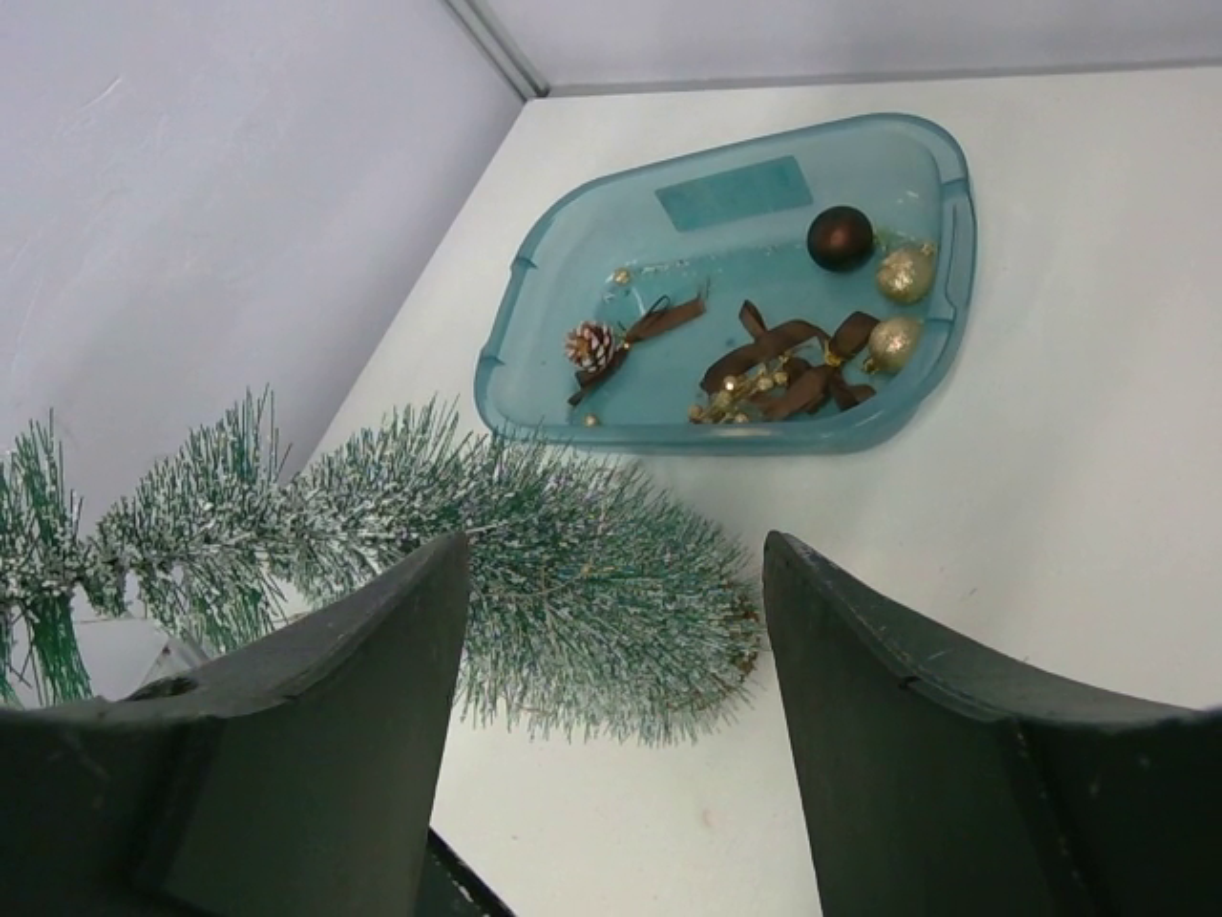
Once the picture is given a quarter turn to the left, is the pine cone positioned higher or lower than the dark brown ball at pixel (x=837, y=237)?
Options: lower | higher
lower
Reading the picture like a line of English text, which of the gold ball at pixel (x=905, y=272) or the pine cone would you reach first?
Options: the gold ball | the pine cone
the pine cone
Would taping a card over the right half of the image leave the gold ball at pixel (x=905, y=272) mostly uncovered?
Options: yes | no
no
